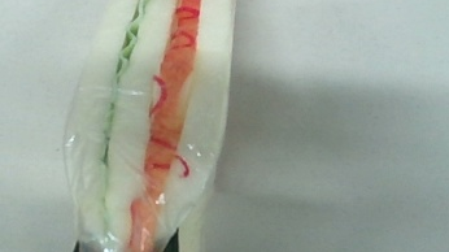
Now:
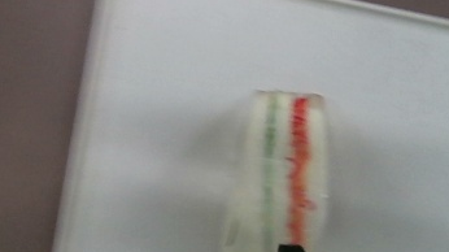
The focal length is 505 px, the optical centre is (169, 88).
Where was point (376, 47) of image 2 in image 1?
out of view
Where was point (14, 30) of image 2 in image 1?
out of view
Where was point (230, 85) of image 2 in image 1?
out of view
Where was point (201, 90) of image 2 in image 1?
out of view
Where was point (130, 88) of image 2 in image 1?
out of view
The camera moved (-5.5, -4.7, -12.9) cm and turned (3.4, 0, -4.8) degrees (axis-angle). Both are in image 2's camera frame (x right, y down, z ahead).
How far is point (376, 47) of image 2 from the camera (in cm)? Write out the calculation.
In image 1: out of view, so can't triangulate
Depth by eye ≈ 35.4 cm
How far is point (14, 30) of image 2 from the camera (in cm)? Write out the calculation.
In image 1: out of view, so can't triangulate
Depth by eye ≈ 37.7 cm
